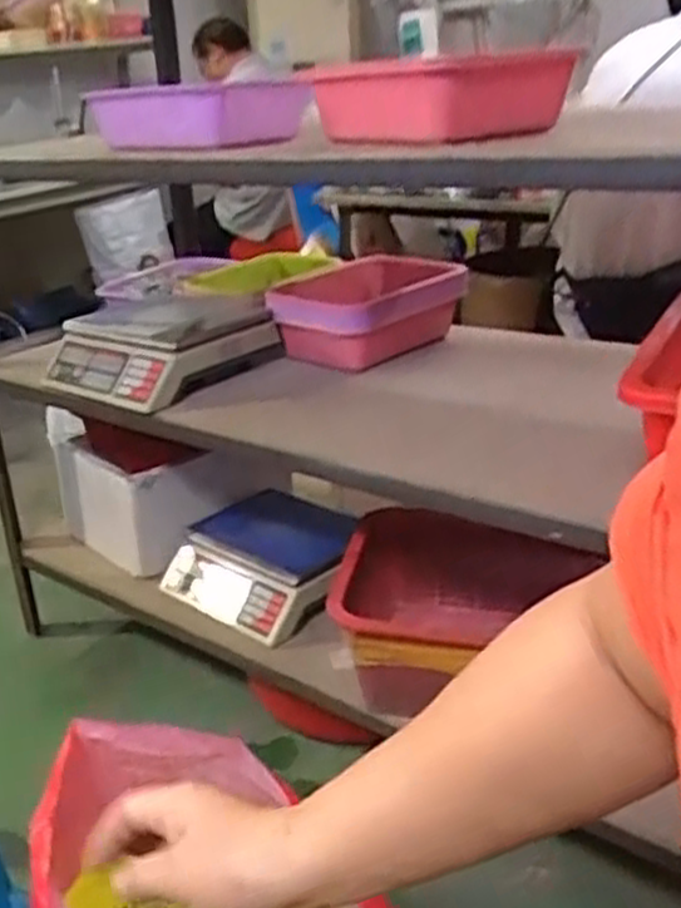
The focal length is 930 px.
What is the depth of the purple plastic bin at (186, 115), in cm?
105.8
